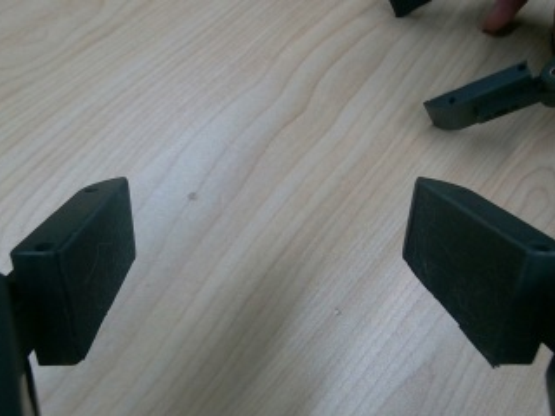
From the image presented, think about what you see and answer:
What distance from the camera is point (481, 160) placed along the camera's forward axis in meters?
0.192

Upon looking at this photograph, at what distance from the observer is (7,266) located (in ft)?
0.440

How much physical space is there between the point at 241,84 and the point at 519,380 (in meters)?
0.173

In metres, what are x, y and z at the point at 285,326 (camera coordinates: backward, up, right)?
(-0.143, -0.045, 0.003)

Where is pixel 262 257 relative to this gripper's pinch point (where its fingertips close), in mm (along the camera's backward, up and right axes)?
(-45, -25, -1)

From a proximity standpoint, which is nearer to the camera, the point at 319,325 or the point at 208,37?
the point at 319,325

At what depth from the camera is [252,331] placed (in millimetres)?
140

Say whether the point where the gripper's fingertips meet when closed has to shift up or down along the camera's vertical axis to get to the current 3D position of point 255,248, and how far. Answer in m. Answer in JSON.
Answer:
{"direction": "down", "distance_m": 0.021}

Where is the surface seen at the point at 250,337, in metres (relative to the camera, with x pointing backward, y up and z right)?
(-0.139, -0.048, -0.010)

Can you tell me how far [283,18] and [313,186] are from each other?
0.107 metres

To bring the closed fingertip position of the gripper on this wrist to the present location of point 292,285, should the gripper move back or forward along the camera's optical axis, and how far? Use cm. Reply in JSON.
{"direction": "forward", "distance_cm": 4.3}

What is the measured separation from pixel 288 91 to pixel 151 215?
9.4 cm

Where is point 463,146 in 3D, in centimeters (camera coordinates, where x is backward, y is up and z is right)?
(-19.5, 3.0, 9.2)

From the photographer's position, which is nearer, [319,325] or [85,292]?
[85,292]

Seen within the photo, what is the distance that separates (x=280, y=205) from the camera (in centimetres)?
16.4

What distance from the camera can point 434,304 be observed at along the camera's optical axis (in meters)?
0.157

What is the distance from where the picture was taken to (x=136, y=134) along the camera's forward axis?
0.547 feet

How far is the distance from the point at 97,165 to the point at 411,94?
0.160 m

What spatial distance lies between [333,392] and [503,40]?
22.2 cm

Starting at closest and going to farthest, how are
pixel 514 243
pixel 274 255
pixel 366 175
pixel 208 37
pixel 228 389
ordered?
pixel 514 243
pixel 228 389
pixel 274 255
pixel 366 175
pixel 208 37

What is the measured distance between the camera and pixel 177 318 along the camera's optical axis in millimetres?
137

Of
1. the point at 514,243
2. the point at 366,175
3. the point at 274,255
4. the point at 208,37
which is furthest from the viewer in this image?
the point at 208,37

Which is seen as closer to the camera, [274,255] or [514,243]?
[514,243]

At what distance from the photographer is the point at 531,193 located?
0.189m

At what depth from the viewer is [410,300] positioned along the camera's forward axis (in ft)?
0.512

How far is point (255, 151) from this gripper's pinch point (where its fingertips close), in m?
0.069

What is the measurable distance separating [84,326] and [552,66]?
7.44 inches
